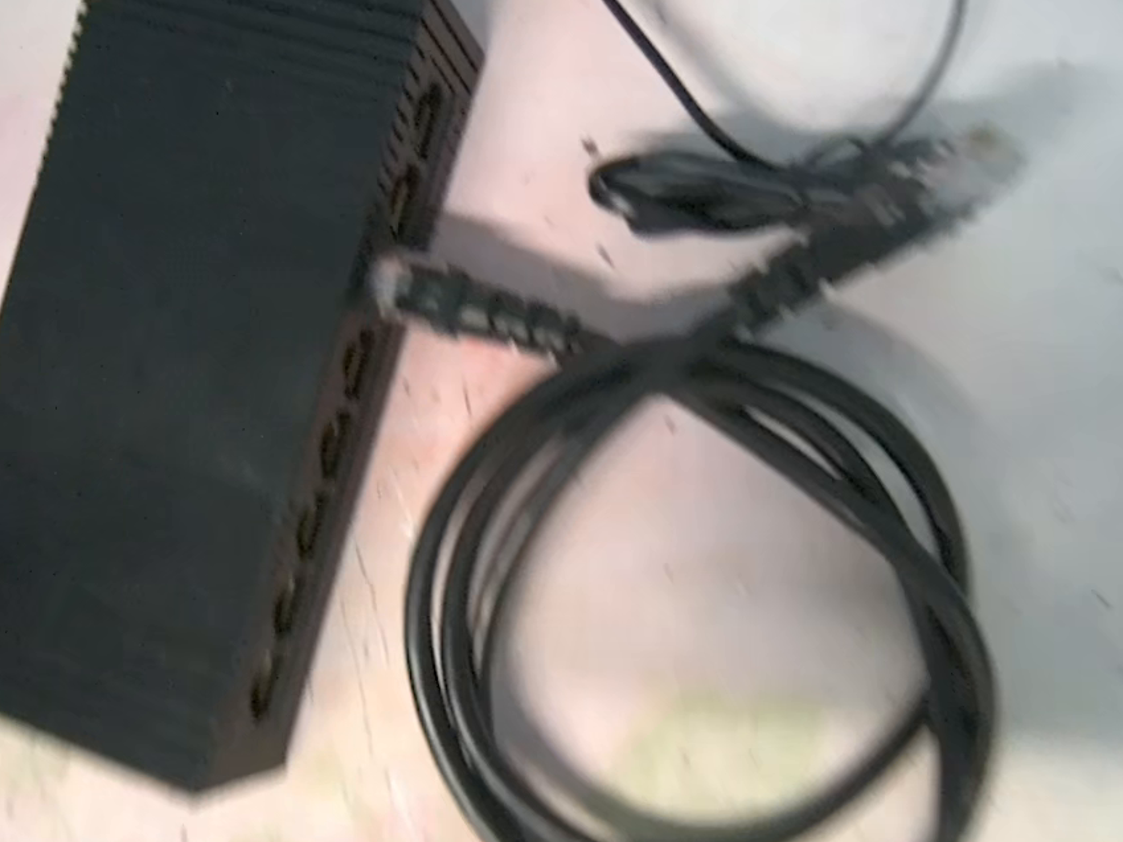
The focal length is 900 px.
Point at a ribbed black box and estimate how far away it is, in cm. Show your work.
Location: (275, 68)
Opposite edges: (6, 296), (383, 402)
Size in the image = sqrt((383 - 6)**2 + (402 - 296)**2) = 392 px
True size ~ 7.2 cm
Distance = focal length * true size / size in the image = 900 * 7.2 / 392 = 16.5 cm
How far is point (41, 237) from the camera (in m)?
0.167
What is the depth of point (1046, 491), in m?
0.159
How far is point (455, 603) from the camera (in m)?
0.169
